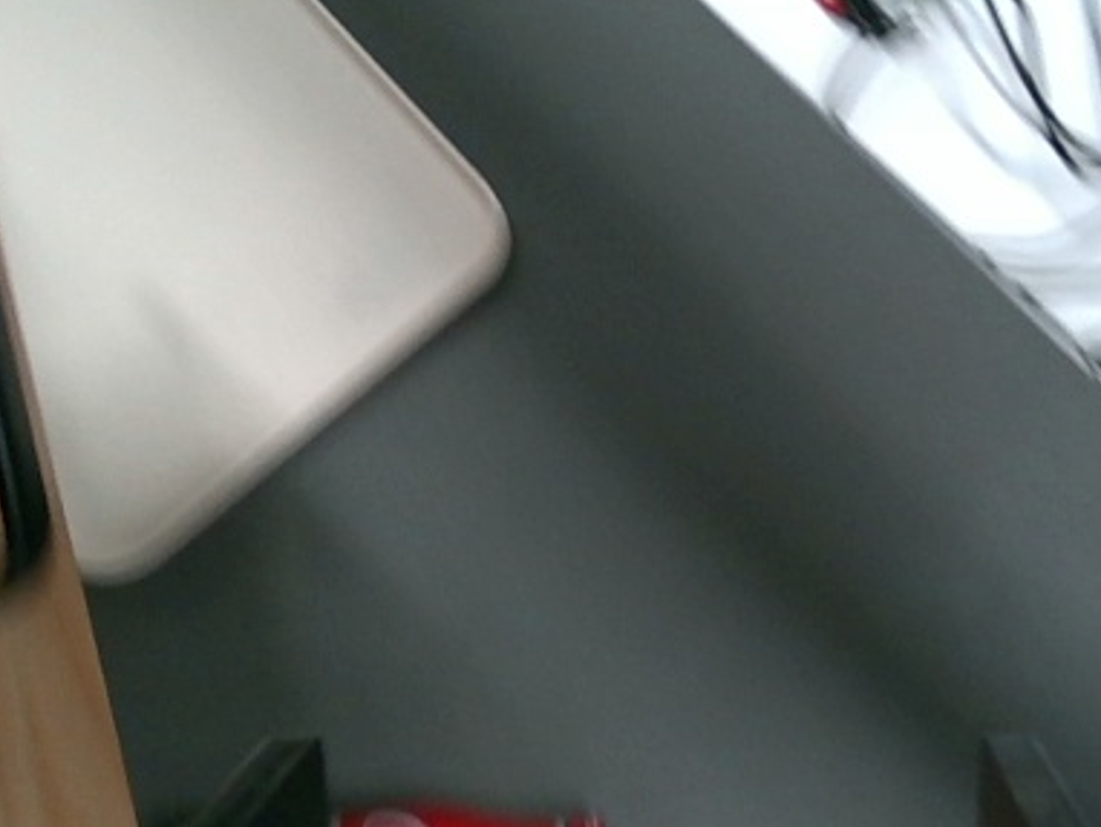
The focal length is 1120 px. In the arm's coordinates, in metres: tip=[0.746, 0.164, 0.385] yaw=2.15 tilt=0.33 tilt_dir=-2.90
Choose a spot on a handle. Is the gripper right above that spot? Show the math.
Handle: pixel (21, 491)
Where the gripper would land: (609, 631)
Error right in the picture ≈ -0.154 m
Error up in the picture ≈ 0.049 m
Picture right, in the arm's axes = (cos(yaw), sin(yaw)) = (cos(2.15), sin(2.15)) = (-0.547, 0.837)
Picture up, in the arm's axes = (-sin(yaw), cos(yaw)) = (-0.837, -0.547)
Move = error right × picture right + error up × picture up = -0.154 × (-0.547, 0.837) + 0.049 × (-0.837, -0.547) = (0.043, -0.156) m
Target = tip + move = (0.746, 0.164) + (0.043, -0.156) = (0.789, 0.008) m
Distance to move = √(0.043² + (-0.156)²) = 0.162 m
Lined up (within 0.02 m)? 0.162 ≥ 0.02, so no
